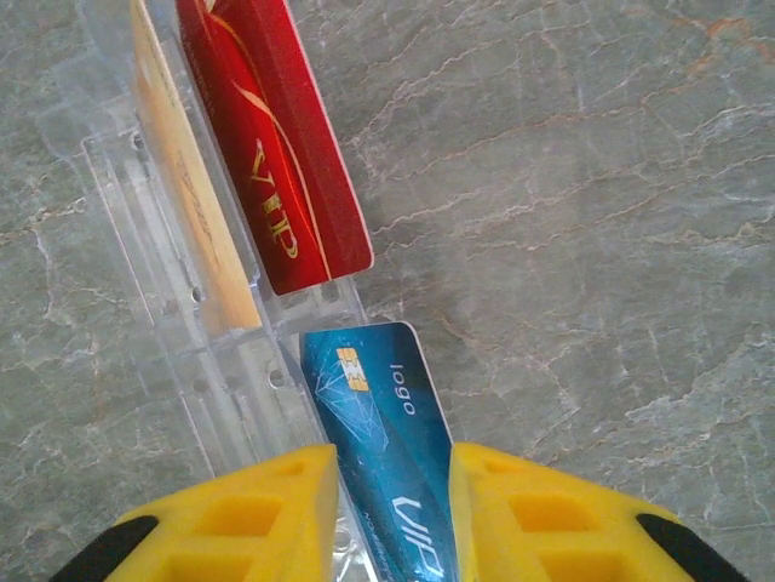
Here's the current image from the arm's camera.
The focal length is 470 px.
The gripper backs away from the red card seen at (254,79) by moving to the right.
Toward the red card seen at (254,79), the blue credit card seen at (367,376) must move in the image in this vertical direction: up.
